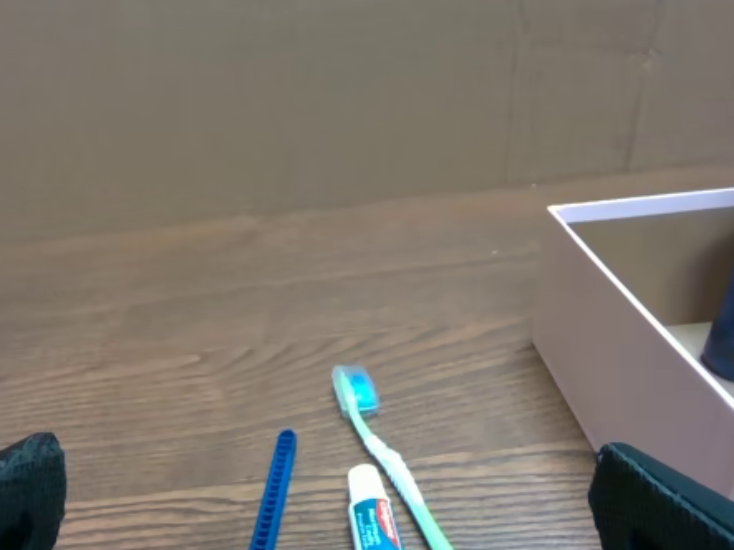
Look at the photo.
Please report the distance between the lens and the point at <17, 521>. [m]
=> 0.078 metres
How do the container at <647, 405> and the point at <285, 17> compare, which is closer to the camera?
=> the container at <647, 405>
So how far away from us is the point at <559, 401> in this picture, in m?
=> 0.336 metres
Find the distance between the point at <615, 166> and the camera. [m]
=> 0.637 metres
depth check: the point at <355, 58> beyond the point at <665, 153>?
=> nope
What depth would a depth sensor at the camera report for the point at <251, 313>, in m?
=> 0.435 metres
From the container at <647, 405>, how far is the point at <665, 153>, in m?
=> 0.494 metres
